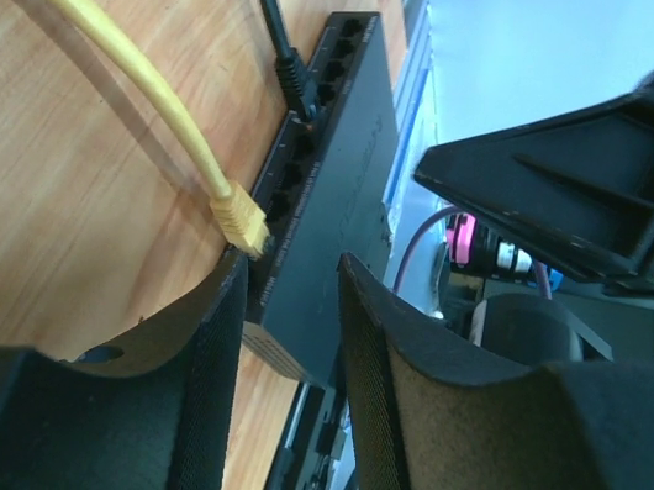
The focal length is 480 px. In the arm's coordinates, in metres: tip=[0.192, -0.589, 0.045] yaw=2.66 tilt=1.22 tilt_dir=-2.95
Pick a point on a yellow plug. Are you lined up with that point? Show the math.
Yellow plug: pixel (238, 215)
Where the gripper would land, going straight down: (198, 246)
Offset right in the image ~ -0.002 m
Offset up in the image ~ 0.014 m
Image right, in the arm's axes = (cos(yaw), sin(yaw)) = (cos(2.66), sin(2.66)) = (-0.886, 0.463)
Image up, in the arm's axes = (-sin(yaw), cos(yaw)) = (-0.463, -0.886)
Move = offset right * image right + offset up * image up = -0.002 * (-0.886, 0.463) + 0.014 * (-0.463, -0.886) = (-0.005, -0.013) m
Goal = tip + move = (0.192, -0.589) + (-0.005, -0.013) = (0.187, -0.602) m
Distance to move = sqrt((-0.005)**2 + (-0.013)**2) = 0.014 m
Lined up (within 0.02 m)? 0.014 < 0.02, so yes
